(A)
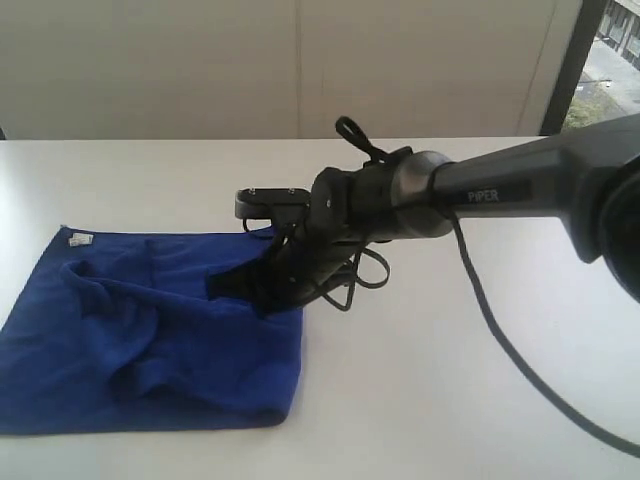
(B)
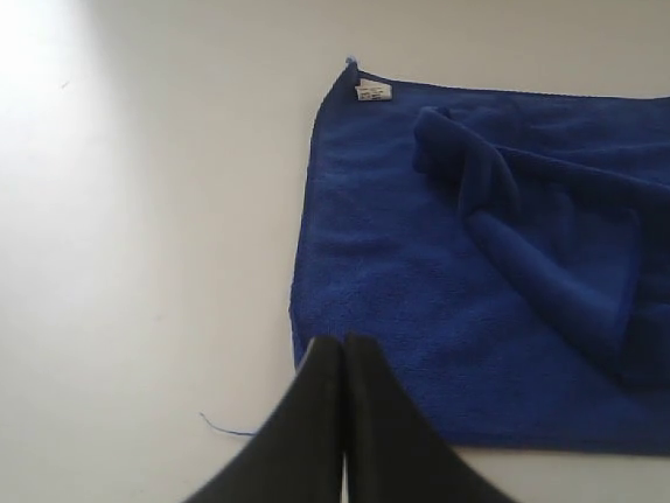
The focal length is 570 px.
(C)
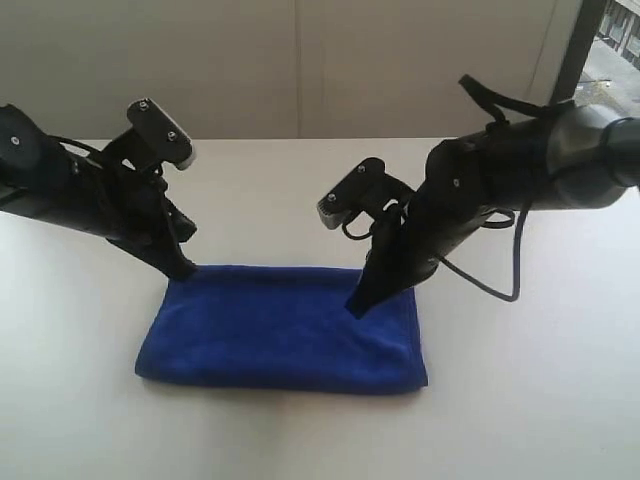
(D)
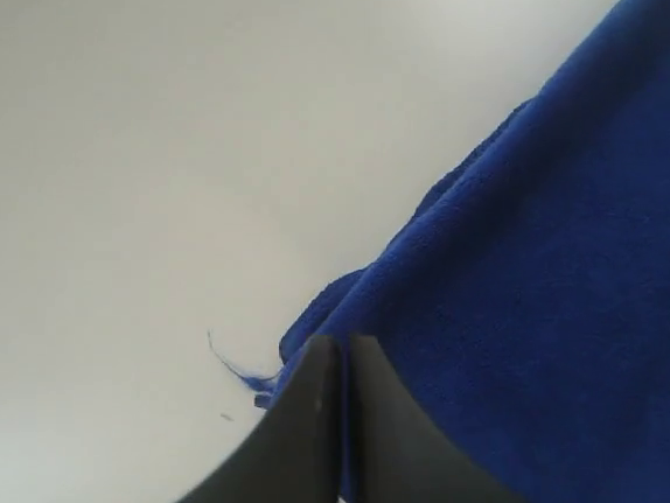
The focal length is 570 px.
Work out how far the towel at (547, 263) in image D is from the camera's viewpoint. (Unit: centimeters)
22.8 centimeters
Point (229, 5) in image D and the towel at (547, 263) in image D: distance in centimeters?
22.5 centimeters
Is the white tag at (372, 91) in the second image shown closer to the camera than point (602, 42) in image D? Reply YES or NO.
NO
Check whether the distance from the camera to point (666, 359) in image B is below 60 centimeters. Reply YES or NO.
YES
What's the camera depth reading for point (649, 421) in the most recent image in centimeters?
20.7 centimeters
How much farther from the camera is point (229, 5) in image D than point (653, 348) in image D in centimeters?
11.1 centimeters
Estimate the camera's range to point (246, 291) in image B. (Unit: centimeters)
28.7 centimeters
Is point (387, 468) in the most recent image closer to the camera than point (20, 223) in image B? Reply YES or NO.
YES
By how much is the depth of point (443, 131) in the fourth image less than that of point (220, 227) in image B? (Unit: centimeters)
5.1 centimeters
